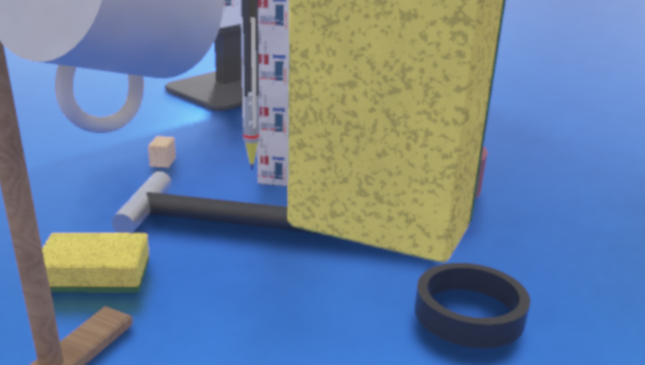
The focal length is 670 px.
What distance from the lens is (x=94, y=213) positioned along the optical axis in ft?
2.44

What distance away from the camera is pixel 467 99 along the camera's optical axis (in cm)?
24.4

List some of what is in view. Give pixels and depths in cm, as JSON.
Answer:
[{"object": "block", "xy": [162, 152], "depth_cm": 85.3}, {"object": "mug", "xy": [101, 5], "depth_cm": 32.0}]

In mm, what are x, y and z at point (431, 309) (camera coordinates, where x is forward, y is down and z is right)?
(567, 106, 90)

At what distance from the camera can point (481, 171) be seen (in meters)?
0.80

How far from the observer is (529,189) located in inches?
32.92

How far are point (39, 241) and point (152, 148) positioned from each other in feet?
1.35

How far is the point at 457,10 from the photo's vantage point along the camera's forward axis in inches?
9.17

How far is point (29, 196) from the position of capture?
1.418 ft

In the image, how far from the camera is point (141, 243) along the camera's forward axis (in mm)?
629

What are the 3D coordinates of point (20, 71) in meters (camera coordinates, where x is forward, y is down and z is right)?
(1.246, -0.212, -0.575)

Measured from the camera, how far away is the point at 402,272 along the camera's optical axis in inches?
25.92
